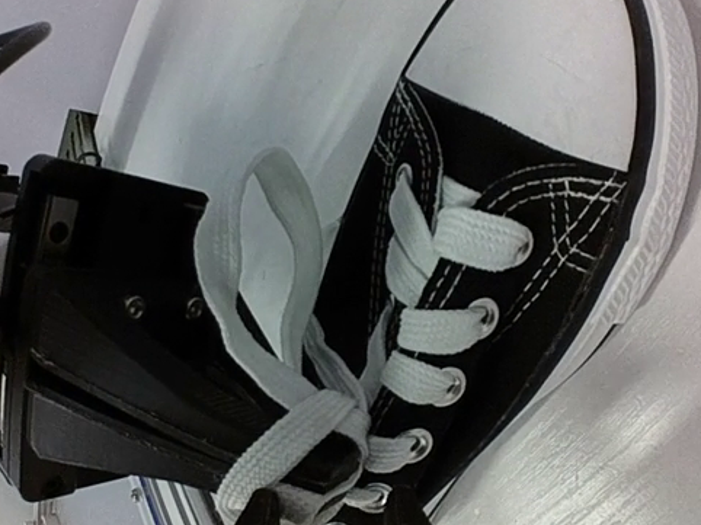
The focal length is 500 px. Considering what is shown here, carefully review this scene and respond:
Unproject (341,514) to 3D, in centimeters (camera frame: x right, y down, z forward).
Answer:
(-0.2, 6.8, 12.5)

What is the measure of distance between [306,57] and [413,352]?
17.0 centimetres

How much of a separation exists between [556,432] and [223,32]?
29.6 cm

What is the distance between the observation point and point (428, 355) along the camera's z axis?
0.336 ft

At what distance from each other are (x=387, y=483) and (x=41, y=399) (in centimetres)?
8.6

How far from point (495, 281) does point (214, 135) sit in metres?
0.237

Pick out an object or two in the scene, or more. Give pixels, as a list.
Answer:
- lace (279,215)

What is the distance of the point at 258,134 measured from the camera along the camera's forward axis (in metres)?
0.251

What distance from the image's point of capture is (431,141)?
0.113 meters

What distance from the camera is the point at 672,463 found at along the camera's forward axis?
100mm

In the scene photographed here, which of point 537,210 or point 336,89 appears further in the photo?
point 336,89

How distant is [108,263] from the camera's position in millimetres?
129

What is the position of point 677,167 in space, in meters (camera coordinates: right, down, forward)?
(0.066, -0.019, 0.085)

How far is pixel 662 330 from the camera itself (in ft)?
0.350

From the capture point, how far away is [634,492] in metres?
0.106

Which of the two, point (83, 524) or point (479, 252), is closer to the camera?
point (479, 252)

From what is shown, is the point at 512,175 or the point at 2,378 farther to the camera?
the point at 2,378

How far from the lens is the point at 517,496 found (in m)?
0.132
